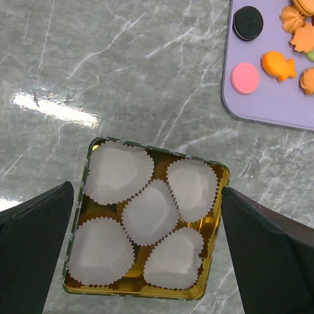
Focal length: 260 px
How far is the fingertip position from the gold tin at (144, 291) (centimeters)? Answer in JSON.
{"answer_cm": 22.2}

